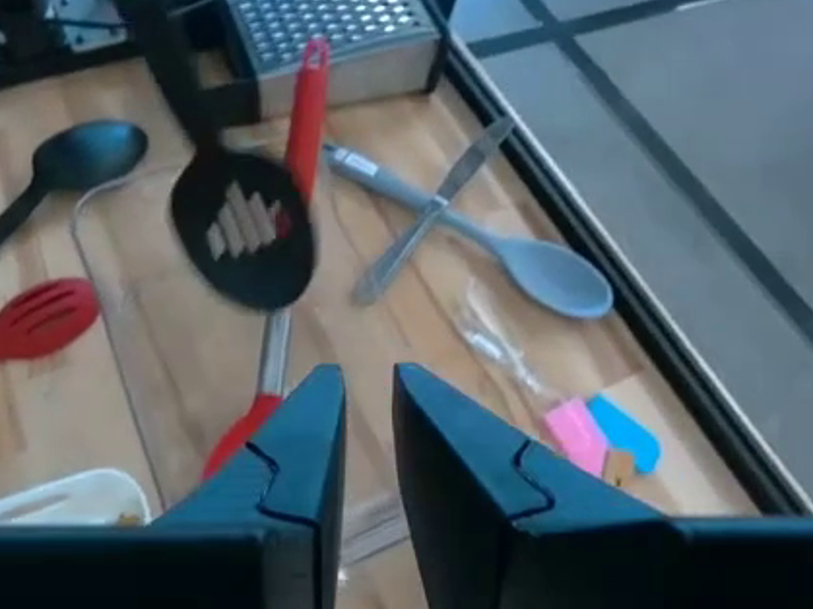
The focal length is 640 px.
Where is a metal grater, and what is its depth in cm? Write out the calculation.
Location: (354, 4)
Opposite edges: (249, 63), (427, 15)
Size in pixels = √((427 − 249)² + (63 − 15)²) = 184 px
Real size ≈ 16.5 cm
Depth = focal length × real size / size in pixels = 640 × 16.5 / 184 = 57.4 cm
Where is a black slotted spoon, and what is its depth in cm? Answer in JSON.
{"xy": [241, 224], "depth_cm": 32.5}
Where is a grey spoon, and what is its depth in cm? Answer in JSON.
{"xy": [557, 276], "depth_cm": 50.5}
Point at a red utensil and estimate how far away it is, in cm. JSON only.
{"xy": [39, 322], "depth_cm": 44.9}
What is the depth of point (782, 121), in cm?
190.6
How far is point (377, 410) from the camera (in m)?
0.45
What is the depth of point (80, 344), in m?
0.46
